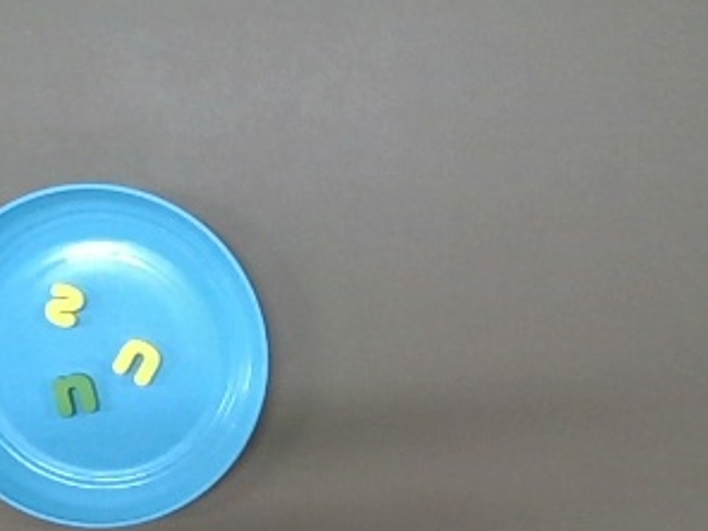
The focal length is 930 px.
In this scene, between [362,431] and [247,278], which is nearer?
[247,278]

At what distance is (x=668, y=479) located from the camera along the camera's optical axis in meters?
0.57

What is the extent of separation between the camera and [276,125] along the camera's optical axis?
0.54m

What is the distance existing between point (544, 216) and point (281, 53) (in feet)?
0.59

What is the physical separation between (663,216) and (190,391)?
0.973 ft

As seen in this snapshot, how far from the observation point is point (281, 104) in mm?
541

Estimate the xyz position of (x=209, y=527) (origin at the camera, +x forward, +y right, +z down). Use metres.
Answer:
(0.546, -0.088, 0.159)

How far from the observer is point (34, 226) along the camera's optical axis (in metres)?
0.52

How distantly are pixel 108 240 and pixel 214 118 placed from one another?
0.09 metres

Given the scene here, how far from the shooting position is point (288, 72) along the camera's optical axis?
0.54 m

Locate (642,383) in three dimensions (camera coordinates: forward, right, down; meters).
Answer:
(0.568, 0.172, 0.072)

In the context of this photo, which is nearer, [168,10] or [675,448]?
[168,10]

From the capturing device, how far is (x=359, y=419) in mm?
552

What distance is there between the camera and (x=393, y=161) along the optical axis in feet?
1.80

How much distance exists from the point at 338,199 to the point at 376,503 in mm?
183

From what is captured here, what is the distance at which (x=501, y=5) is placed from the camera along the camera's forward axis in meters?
0.55

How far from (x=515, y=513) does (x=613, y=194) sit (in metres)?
0.20

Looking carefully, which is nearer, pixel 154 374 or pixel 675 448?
pixel 154 374

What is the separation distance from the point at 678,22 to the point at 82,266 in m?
0.37

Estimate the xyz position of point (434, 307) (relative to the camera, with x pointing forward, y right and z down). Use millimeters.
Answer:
(554, 46, 25)

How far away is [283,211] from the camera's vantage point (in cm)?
54.3
